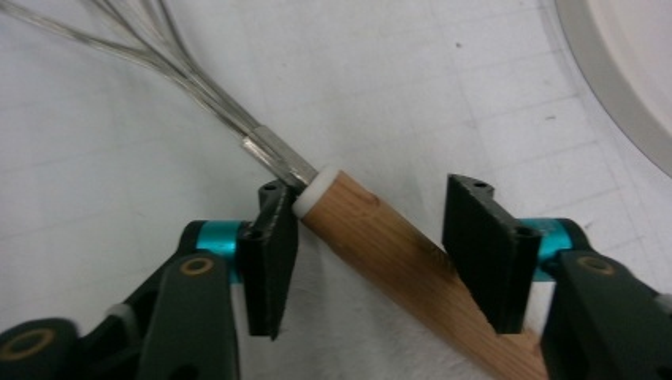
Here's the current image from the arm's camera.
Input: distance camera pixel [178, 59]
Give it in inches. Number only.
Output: 4.5
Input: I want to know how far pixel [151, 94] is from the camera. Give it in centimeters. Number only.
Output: 11.2
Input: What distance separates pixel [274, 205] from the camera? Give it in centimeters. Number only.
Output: 7.7
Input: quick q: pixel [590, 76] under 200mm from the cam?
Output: Yep
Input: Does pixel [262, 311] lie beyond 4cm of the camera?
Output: Yep
